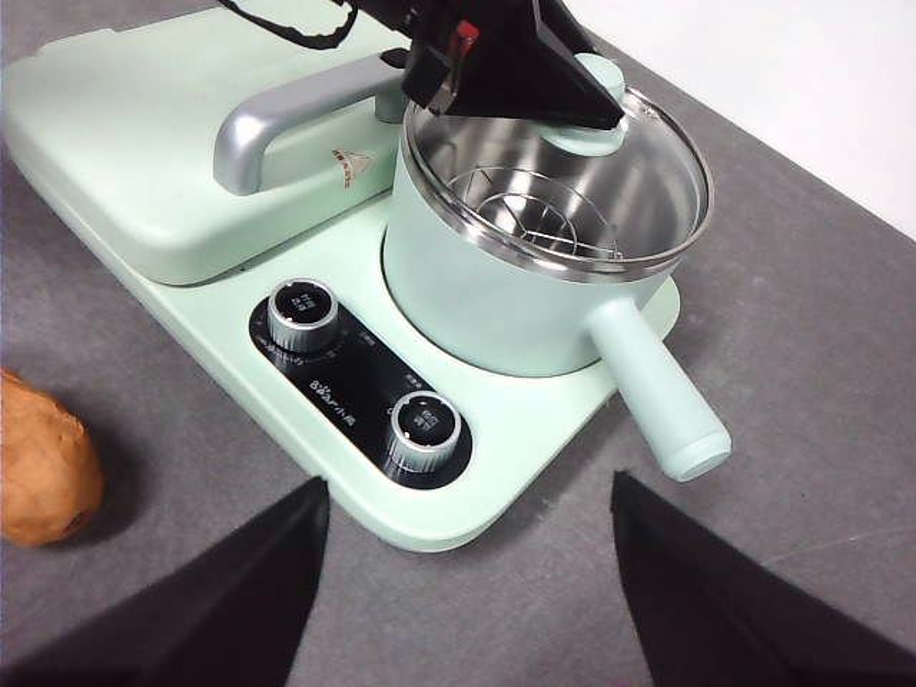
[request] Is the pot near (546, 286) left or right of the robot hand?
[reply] right
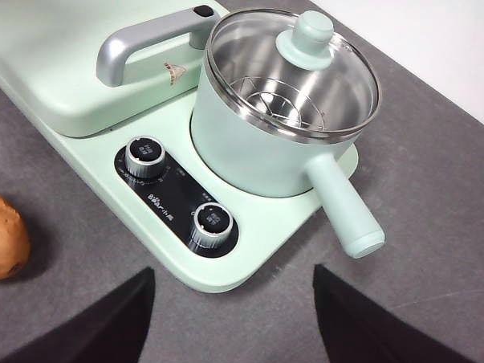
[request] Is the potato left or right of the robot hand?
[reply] left
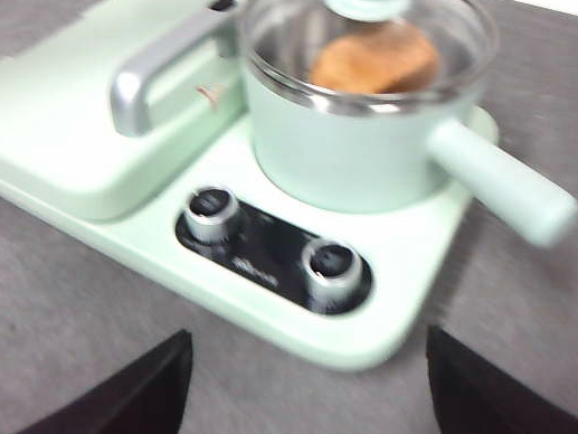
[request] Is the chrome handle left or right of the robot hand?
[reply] left
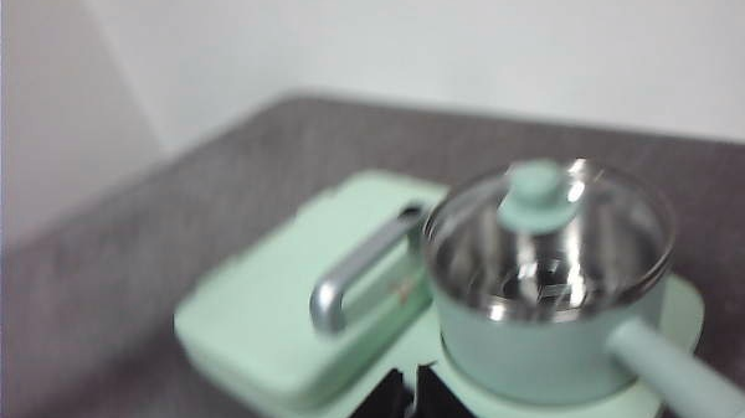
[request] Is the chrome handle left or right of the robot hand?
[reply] left
